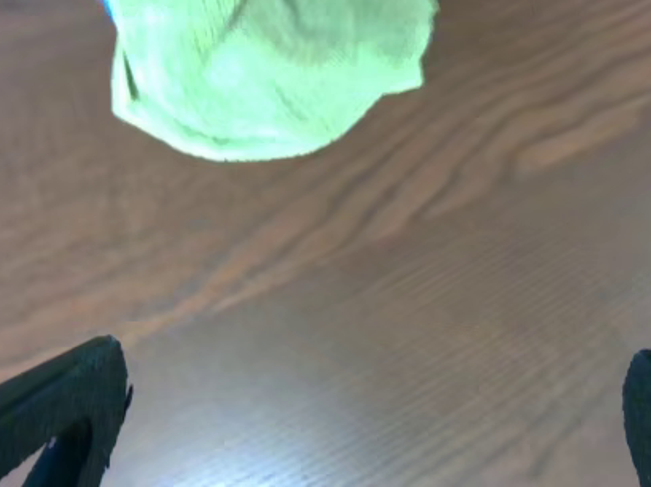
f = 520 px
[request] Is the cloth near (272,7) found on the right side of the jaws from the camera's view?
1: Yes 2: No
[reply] 2
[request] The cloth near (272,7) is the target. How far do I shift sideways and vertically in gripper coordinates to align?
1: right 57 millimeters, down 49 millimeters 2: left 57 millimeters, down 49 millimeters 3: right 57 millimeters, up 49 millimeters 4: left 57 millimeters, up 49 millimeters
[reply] 4
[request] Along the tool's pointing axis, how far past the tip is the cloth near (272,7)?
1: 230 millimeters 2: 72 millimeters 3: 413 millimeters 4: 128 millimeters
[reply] 1
